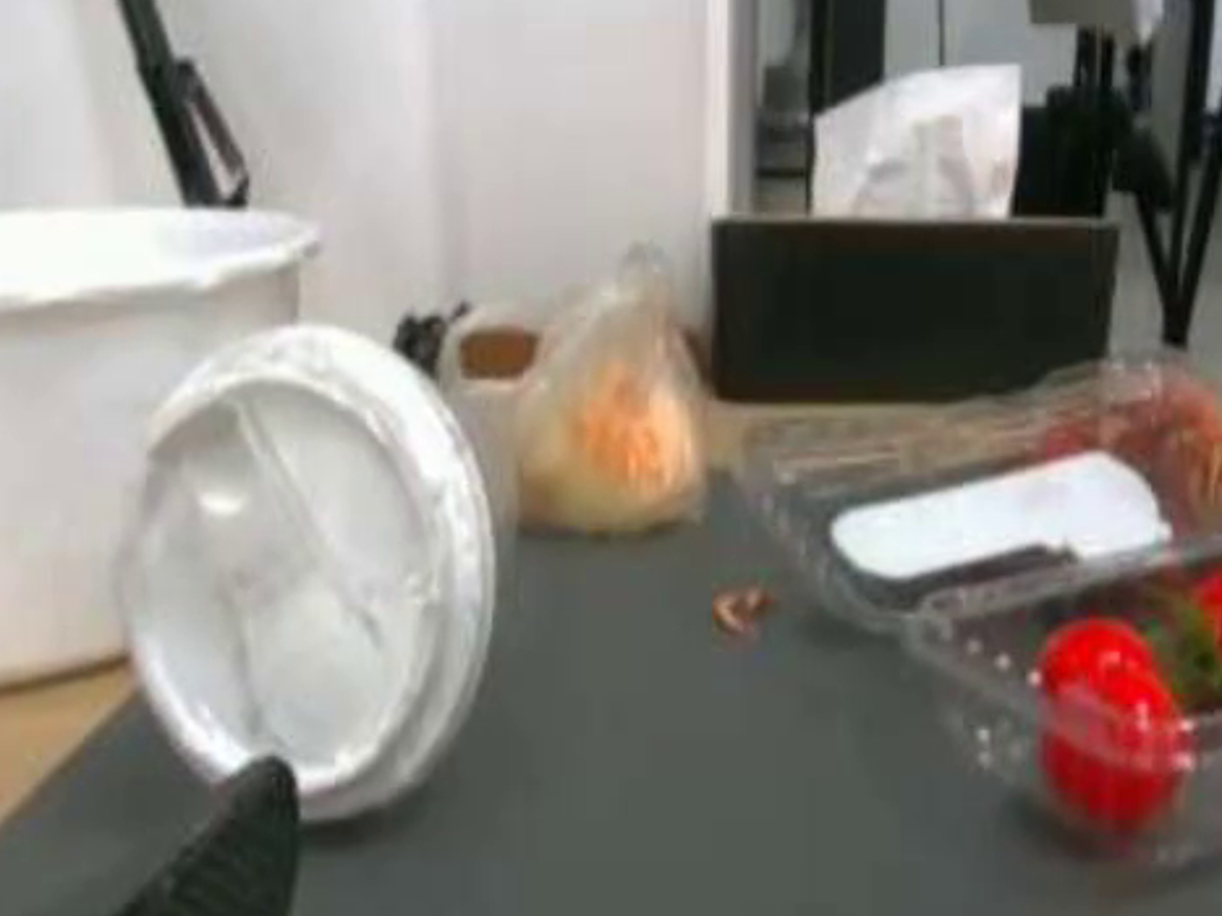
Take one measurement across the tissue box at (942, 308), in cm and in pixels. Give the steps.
True size ≈ 22.7 cm
Endpoints: (713, 308), (1110, 308)
Size in pixels = 1110 - 713 = 397 px
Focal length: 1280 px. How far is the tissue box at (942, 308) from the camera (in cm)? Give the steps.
Depth = focal length * true size / size in pixels = 1280 * 22.7 / 397 = 73.2 cm
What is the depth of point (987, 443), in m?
0.469
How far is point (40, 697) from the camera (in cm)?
38.8
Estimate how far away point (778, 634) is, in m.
0.421
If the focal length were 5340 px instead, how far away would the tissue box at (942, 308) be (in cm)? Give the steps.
Depth = focal length * true size / size in pixels = 5340 * 22.7 / 397 = 305.3 cm
